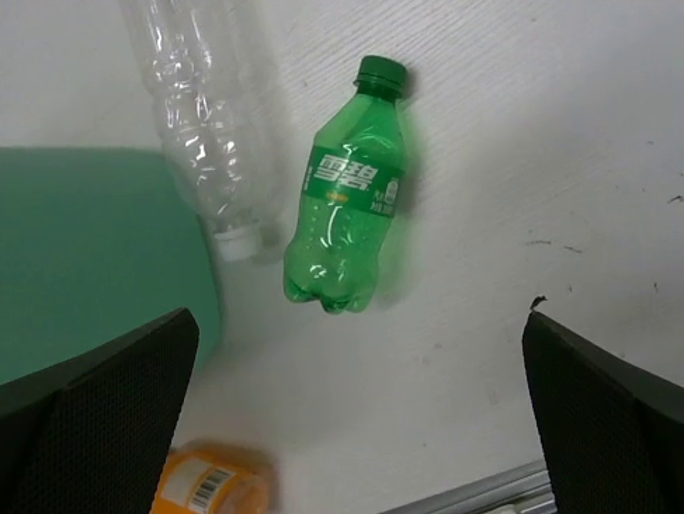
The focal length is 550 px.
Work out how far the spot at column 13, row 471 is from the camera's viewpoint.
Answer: about 80 mm
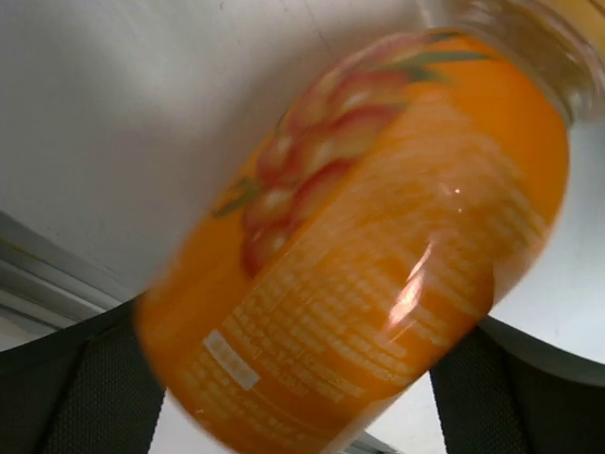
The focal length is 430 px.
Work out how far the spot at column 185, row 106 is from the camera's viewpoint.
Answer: about 102 mm
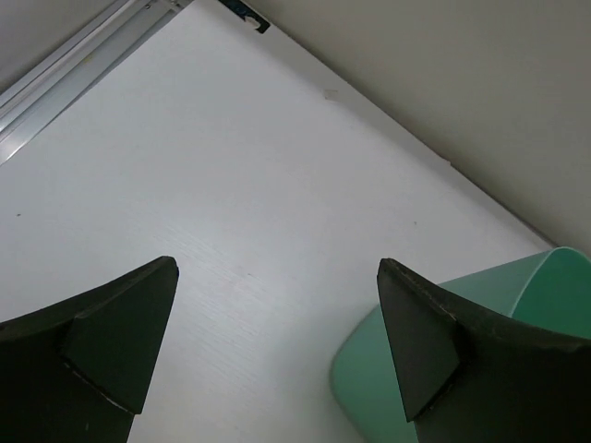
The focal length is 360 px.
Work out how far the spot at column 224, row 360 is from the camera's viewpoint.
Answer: about 425 mm
